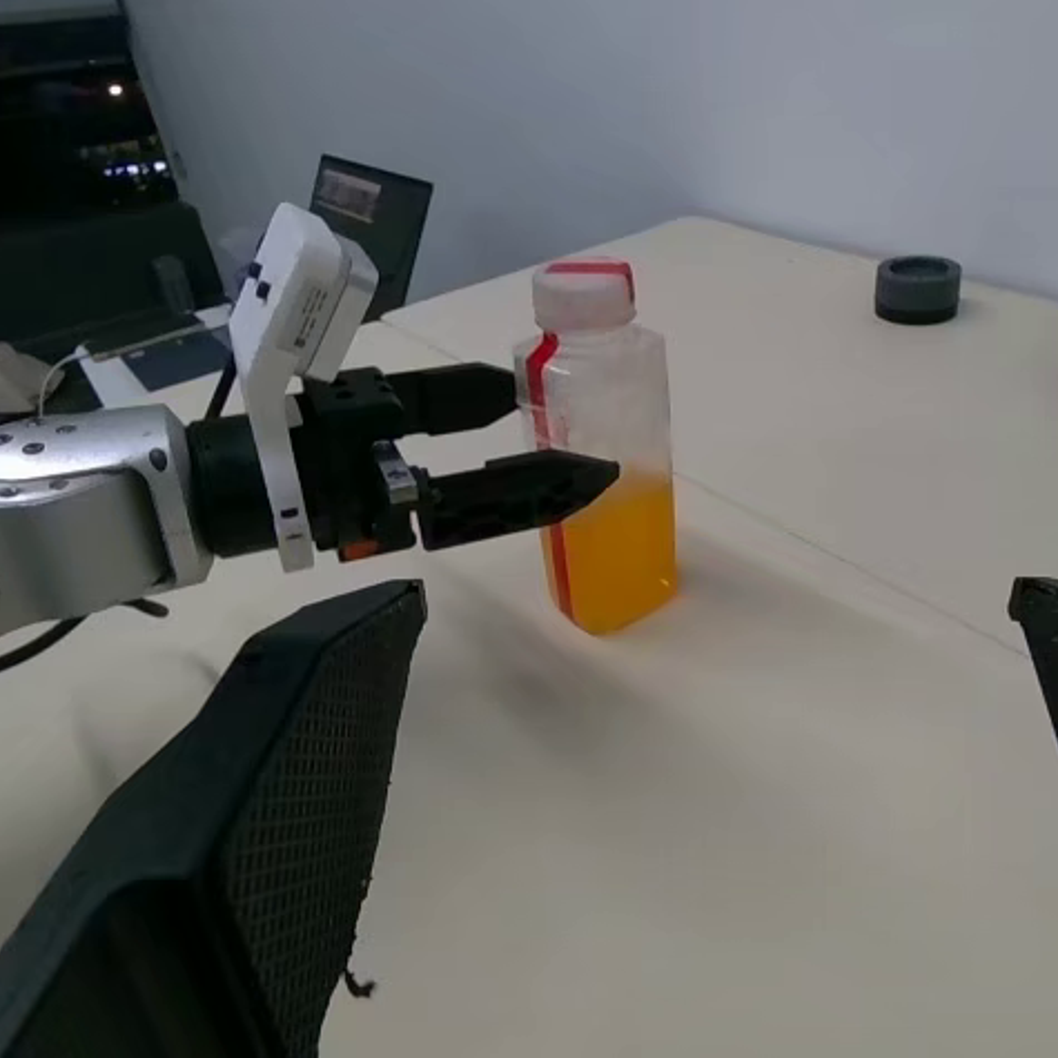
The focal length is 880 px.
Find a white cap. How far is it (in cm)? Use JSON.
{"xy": [580, 295], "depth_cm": 31.7}
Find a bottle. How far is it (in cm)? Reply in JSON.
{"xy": [593, 395], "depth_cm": 33.2}
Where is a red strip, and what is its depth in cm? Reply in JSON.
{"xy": [549, 344], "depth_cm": 32.9}
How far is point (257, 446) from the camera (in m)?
0.275
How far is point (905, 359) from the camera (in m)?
0.602
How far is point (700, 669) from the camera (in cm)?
37.0
